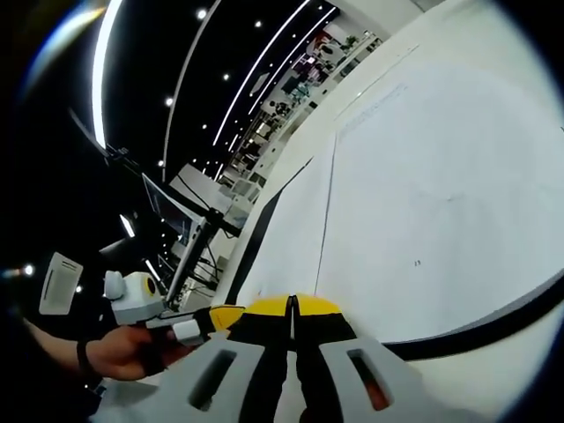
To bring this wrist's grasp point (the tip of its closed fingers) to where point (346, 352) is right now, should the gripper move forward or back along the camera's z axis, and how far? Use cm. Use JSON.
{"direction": "back", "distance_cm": 7.2}

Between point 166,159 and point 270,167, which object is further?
point 166,159

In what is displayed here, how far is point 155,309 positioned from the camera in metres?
0.178

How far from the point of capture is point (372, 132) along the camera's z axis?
17.4 centimetres

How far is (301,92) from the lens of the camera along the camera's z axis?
187.81 inches

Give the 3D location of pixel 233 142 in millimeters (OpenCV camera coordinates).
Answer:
(-1736, -2283, 5299)

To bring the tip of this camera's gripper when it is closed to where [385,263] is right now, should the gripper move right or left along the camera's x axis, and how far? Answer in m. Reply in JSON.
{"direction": "right", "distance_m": 0.045}

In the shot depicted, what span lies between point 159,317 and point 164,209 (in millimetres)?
497

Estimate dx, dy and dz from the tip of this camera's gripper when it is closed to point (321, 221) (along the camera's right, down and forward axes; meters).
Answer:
(0.026, -0.056, 0.049)

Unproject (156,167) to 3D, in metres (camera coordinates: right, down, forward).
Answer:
(-3.045, -1.101, 3.393)

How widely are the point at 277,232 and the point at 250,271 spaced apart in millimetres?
80

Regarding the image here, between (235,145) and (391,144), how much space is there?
231.73 inches

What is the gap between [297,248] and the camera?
18.7cm

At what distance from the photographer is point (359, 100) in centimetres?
30.5

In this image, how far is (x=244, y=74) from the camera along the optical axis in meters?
3.930

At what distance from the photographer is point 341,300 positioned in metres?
0.097

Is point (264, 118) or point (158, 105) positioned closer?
point (158, 105)

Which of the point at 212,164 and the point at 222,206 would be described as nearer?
the point at 222,206

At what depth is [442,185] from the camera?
71 mm

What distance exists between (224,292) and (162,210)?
0.426 meters

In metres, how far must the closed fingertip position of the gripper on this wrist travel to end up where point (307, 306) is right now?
0.035

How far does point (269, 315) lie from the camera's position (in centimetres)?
8.2

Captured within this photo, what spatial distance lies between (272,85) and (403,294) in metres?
6.650

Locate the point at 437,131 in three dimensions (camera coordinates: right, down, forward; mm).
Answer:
(100, -57, 86)

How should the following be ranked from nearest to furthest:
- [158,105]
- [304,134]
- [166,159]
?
[304,134]
[158,105]
[166,159]

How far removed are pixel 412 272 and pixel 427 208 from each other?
0.111 ft

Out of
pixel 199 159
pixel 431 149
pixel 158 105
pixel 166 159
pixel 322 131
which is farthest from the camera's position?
pixel 199 159
